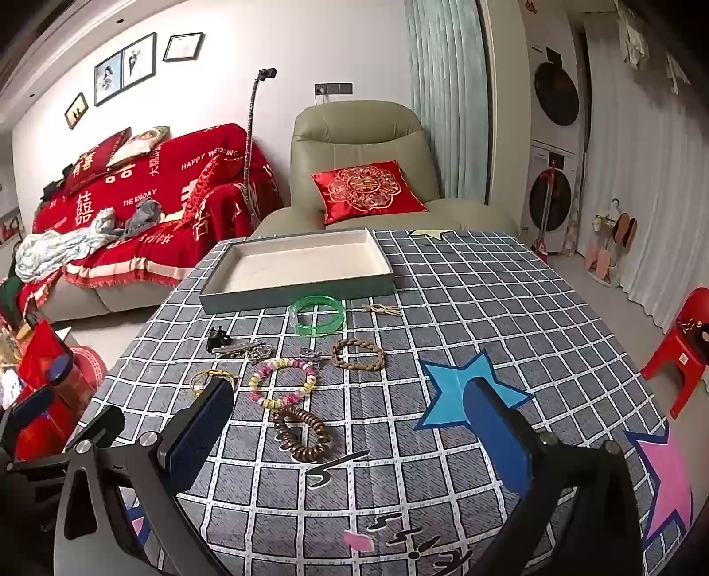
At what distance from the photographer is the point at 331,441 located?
0.216m

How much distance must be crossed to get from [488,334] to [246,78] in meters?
2.044

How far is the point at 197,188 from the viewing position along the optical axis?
40.98 inches

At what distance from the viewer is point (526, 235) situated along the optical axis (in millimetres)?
1630

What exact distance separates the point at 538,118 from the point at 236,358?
2.120 metres

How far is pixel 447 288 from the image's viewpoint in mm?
409

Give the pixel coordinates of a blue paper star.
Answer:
(465, 389)

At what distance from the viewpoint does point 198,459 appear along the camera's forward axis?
6.8 centimetres

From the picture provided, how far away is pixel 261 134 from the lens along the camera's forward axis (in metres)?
1.528

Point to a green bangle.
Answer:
[319, 316]

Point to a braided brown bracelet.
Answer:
[358,354]

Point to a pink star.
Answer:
(665, 482)

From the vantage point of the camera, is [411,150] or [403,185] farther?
[411,150]

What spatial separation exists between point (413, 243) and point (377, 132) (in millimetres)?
1028

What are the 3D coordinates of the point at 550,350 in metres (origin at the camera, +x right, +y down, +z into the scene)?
(0.263, 0.062, 0.278)

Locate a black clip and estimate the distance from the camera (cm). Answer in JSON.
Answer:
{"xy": [217, 338], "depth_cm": 32.0}

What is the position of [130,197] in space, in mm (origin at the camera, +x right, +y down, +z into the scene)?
(-1456, -706, 1304)

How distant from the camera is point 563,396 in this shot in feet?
0.717

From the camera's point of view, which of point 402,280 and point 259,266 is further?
point 259,266

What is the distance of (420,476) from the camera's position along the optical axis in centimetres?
18.2

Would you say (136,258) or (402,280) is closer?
(402,280)

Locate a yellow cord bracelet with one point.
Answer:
[208,374]

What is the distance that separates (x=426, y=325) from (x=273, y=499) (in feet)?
0.869
